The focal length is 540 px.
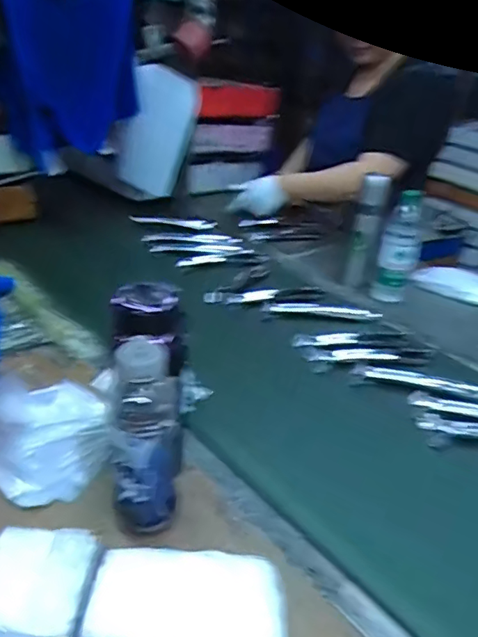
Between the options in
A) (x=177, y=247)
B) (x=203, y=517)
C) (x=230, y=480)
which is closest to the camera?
(x=203, y=517)

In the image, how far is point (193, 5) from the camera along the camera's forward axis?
1267 mm

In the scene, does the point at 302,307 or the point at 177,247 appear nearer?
the point at 302,307

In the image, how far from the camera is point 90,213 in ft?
4.34

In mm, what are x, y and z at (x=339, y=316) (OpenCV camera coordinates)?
(193, -2, 1040)

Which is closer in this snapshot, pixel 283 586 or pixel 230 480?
pixel 283 586

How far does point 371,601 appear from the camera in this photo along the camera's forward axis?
521mm

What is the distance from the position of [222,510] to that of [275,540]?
0.220 feet

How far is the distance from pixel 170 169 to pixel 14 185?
1.307 ft

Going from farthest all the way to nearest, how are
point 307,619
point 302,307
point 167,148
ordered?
point 167,148 → point 302,307 → point 307,619

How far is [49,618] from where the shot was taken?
44.9 centimetres

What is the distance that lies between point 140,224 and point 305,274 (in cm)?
44.5

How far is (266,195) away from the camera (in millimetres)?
1360

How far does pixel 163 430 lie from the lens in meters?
0.50

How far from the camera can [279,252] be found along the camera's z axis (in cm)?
132.9

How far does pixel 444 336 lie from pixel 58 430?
0.71 metres

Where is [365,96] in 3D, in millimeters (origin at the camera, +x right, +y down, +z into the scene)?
(339, -595, 1480)

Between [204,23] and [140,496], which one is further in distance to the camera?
[204,23]

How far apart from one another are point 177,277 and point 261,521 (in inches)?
25.94

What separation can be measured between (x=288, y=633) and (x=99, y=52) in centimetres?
119.2

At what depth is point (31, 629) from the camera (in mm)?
444

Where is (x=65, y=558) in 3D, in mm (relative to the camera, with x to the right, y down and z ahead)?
(-161, 223, 486)

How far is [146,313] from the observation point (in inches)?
21.08
